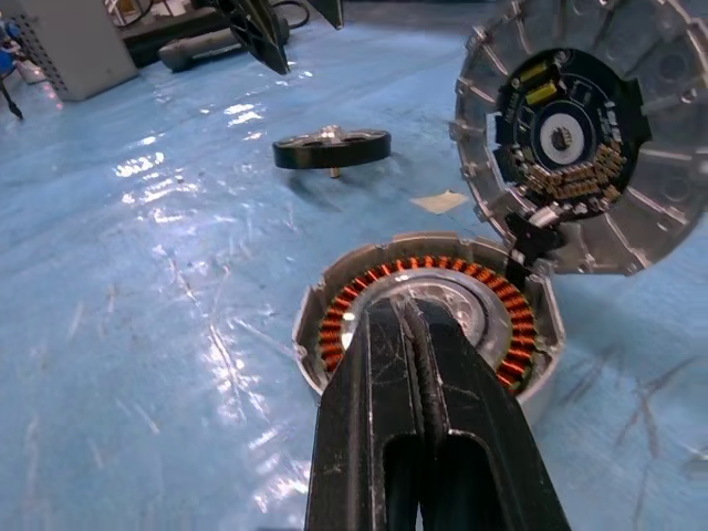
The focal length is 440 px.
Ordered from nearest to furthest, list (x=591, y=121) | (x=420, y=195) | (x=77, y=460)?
(x=591, y=121), (x=77, y=460), (x=420, y=195)

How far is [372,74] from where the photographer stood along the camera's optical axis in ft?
1.601

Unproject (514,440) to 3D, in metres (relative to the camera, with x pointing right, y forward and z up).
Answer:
(0.023, 0.061, -0.024)

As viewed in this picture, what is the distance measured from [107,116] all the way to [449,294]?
1.880 feet

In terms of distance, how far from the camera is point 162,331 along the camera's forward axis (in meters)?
0.217

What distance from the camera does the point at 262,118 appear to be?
0.440m

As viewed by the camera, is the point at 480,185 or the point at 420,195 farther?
the point at 420,195

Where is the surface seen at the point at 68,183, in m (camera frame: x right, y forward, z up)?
(-0.265, 0.407, 0.080)

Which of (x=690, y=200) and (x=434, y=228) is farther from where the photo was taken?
(x=434, y=228)

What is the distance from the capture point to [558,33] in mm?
124

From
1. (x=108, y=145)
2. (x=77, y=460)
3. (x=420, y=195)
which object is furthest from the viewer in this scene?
(x=108, y=145)

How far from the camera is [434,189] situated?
10.87 inches

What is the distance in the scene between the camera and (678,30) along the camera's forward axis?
0.323 feet

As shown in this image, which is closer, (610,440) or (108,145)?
(610,440)

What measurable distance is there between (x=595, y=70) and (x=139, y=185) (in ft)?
1.150

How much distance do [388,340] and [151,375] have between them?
0.154 metres

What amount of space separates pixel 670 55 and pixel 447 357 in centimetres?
9.2

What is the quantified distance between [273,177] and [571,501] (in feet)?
0.905

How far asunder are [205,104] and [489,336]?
0.488 m

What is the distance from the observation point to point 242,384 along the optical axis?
183 millimetres

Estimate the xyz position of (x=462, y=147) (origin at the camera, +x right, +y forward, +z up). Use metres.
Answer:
(0.045, 0.172, 0.048)

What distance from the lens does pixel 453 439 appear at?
0.060 meters

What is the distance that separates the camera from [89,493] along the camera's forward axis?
0.504ft
